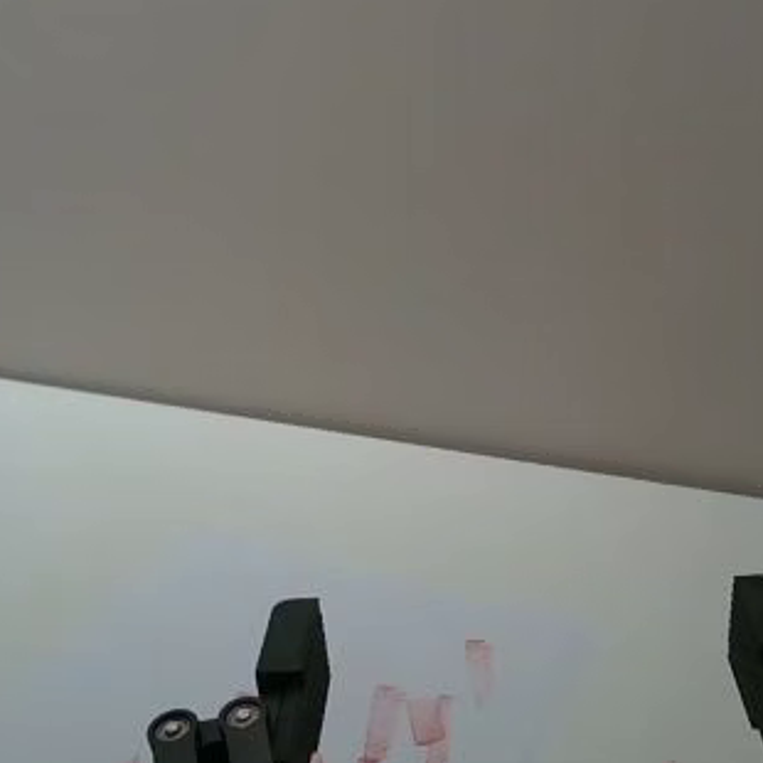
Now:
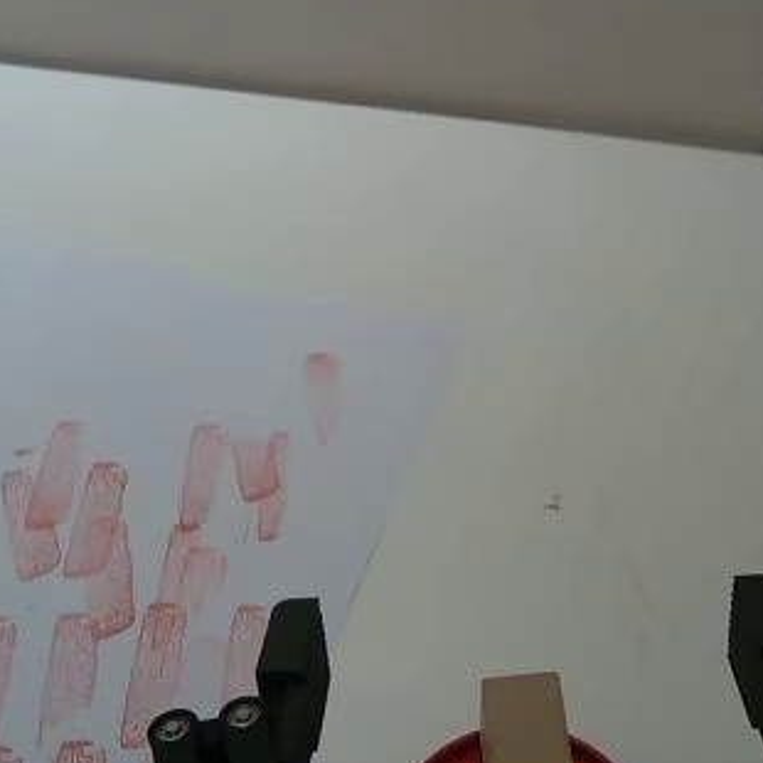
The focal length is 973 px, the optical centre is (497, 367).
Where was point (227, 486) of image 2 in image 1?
[402, 732]
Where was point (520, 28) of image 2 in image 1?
[643, 404]
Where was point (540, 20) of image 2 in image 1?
[659, 399]
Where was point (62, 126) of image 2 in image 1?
[283, 461]
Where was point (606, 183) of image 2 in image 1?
[712, 525]
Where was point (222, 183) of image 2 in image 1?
[404, 509]
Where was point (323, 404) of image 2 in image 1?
[481, 677]
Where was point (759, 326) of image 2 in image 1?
out of view
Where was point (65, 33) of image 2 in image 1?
[291, 395]
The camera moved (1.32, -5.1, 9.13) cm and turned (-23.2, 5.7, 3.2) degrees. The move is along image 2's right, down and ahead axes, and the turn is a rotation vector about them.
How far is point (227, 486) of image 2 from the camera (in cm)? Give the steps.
Match in image 1: (402, 732)
Lens distortion: small
With the camera's turn undone = (402, 732) rotated by (23.2, -5.7, -3.2) degrees = (320, 331)
Parallax in y = 331 - 486 = -155 px
Pixels from centre = 331 - 367 = -36 px
Depth = (focal length * move down - pixels from centre * move ahead) / parallax = (973 * (-5.1) - (-36) * 9.13) / (-155) = (-4962.3 - (-328.68)) / (-155) = -4633.62 / (-155) = 29.9 cm
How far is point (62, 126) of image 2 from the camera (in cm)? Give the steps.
Match in image 1: (283, 461)
Lens distortion: small
With the camera's turn undone = (283, 461) rotated by (23.2, -5.7, -3.2) degrees = (161, 70)
Parallax in x = 161 - 62 = 99 px
Pixels from centre = 161 - 497 = -336 px
Depth = (focal length * move right - pixels from centre * move ahead) / parallax = (973 * 1.32 - (-336) * 9.13) / 99 = (1284.36 - (-3067.68)) / 99 = 4352.04 / 99 = 44.0 cm
